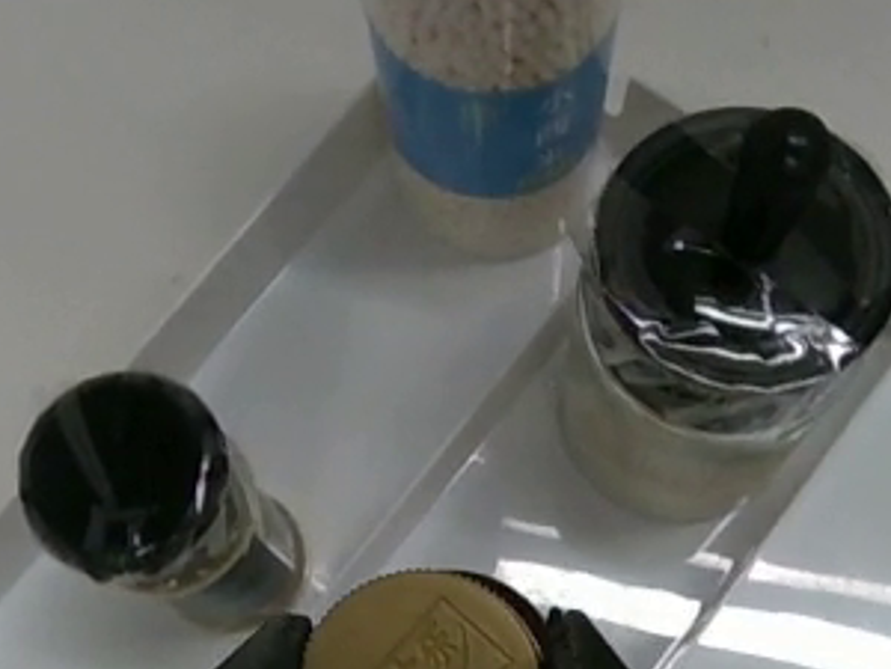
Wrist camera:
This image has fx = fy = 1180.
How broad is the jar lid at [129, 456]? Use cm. 4.0
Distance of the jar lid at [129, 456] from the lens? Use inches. 8.8
